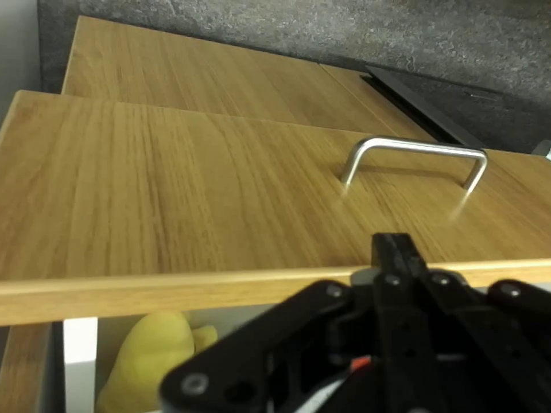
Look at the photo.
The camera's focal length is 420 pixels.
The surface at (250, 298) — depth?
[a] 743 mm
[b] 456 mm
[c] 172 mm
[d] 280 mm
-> [c]
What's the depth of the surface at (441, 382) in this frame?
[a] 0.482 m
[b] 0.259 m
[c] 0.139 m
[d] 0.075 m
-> [d]
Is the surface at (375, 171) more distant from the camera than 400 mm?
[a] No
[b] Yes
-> [a]
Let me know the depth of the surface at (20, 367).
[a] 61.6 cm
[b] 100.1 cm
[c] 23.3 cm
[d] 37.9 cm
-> [c]
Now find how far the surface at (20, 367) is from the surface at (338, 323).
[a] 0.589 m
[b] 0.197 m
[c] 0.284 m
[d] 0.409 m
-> [b]
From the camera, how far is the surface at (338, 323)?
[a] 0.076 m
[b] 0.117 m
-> [b]
